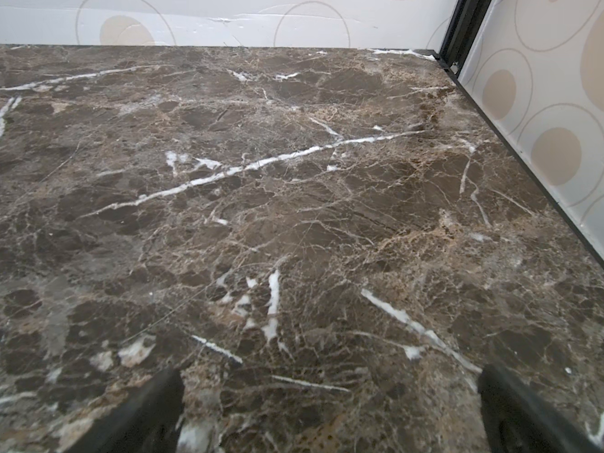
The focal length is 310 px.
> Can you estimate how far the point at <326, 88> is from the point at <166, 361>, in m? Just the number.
0.265
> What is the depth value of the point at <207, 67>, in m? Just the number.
0.323
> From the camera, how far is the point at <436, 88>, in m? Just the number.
0.324
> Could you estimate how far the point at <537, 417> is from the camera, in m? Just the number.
0.066
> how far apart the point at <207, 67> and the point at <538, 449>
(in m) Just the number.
0.361
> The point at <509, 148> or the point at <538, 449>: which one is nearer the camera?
point at <538, 449>
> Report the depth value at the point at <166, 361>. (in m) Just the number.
0.165
